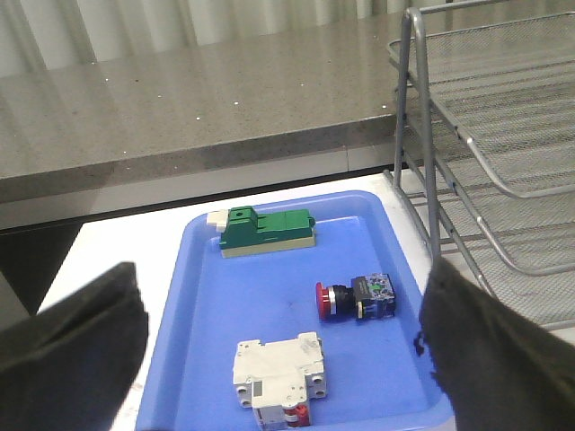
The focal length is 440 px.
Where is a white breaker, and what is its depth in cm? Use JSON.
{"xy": [277, 367], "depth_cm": 37.0}
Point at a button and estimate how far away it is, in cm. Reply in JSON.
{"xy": [353, 297], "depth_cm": 44.0}
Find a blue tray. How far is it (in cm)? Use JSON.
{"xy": [206, 305], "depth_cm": 49.4}
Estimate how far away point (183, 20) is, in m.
1.174
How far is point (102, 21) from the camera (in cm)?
115.4
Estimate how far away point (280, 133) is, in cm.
63.3
